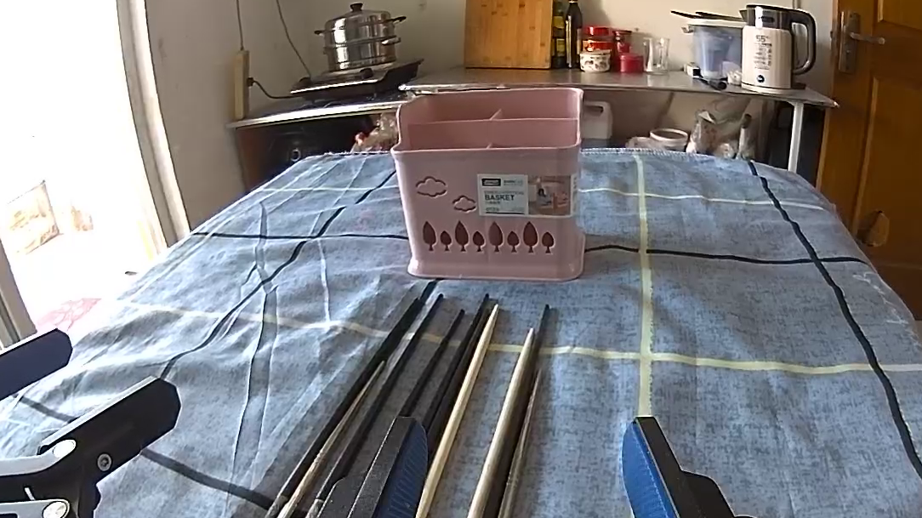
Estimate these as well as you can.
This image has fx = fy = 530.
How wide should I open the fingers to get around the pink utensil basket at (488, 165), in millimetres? roughly 140 millimetres
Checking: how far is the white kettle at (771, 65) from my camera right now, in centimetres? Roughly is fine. roughly 114 centimetres
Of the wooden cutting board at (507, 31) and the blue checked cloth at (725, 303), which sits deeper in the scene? the wooden cutting board
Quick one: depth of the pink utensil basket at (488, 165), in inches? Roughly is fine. roughly 15 inches
